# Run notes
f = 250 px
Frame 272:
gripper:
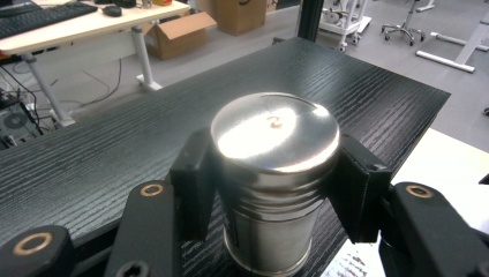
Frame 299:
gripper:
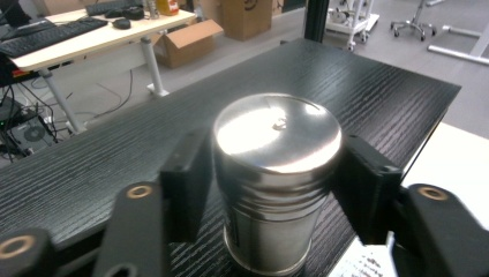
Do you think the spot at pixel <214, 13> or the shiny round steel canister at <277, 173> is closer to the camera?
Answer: the shiny round steel canister at <277, 173>
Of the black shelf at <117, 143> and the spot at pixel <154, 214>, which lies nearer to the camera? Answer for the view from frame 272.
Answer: the spot at pixel <154, 214>
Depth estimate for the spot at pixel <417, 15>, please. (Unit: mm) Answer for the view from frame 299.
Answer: ~2704mm
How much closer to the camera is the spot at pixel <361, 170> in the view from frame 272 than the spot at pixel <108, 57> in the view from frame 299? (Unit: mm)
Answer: 1422mm
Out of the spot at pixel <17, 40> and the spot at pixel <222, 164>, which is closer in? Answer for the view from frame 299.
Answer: the spot at pixel <222, 164>
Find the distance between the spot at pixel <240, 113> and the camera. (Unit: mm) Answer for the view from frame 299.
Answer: ~74mm
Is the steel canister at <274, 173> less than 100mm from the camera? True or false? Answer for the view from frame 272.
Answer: true
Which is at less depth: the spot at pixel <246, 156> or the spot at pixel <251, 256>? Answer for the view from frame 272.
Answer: the spot at pixel <246, 156>
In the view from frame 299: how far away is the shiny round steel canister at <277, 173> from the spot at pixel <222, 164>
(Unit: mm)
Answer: ~16mm
